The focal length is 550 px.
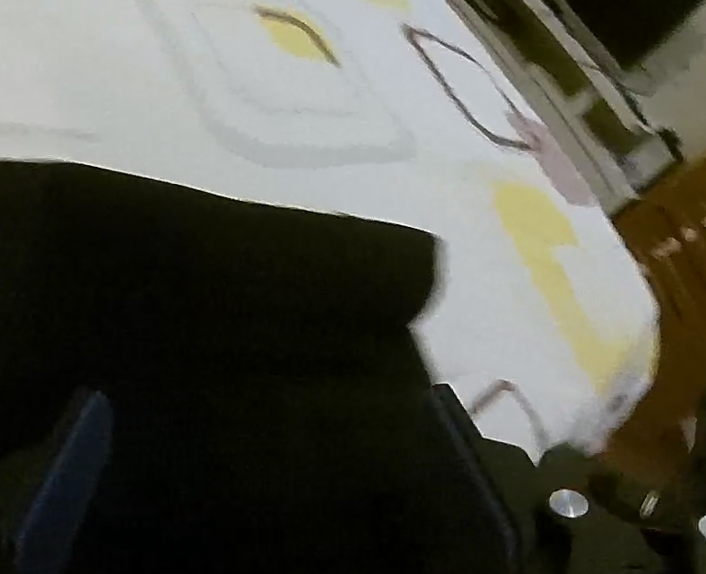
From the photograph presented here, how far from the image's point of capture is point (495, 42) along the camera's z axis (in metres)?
1.715

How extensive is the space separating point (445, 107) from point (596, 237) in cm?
32.0

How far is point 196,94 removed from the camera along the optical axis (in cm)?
33.4

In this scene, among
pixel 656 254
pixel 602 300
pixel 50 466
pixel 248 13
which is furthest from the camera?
pixel 656 254

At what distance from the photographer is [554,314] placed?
0.517m

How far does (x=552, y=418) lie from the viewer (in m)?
0.420

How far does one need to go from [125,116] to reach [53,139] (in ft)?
0.171

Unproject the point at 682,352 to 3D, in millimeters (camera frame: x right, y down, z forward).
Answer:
(975, 203, 1401)

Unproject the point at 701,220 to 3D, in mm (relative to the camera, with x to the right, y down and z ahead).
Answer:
(1014, -169, 1343)

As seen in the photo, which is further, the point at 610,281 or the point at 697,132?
the point at 697,132

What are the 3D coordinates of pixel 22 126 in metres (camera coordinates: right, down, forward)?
(-0.163, -0.080, 0.230)

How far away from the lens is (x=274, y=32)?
0.451 metres

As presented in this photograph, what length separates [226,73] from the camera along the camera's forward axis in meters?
0.369

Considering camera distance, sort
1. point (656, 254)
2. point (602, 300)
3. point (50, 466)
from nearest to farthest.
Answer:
point (50, 466), point (602, 300), point (656, 254)

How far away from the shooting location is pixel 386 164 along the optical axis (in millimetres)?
445

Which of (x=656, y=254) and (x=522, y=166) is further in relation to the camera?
(x=656, y=254)

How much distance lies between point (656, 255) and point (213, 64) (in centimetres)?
147.5

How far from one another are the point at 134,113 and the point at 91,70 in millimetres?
40

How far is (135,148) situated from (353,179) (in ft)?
0.560

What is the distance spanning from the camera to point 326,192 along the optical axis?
14.48 inches

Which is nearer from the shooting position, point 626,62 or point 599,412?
point 599,412

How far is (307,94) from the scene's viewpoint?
42.5cm

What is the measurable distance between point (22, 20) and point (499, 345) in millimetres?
407
